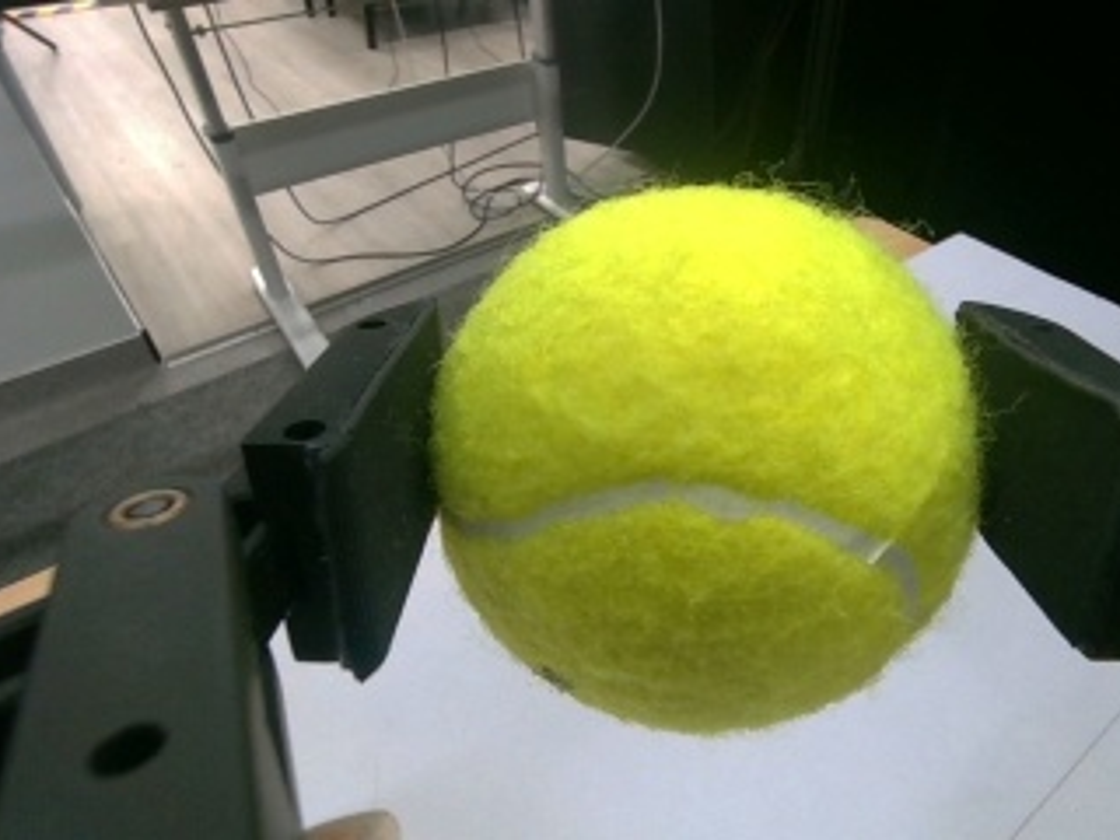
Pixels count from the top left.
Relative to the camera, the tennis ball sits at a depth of 8.1 cm.
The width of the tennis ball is 6.9 cm.
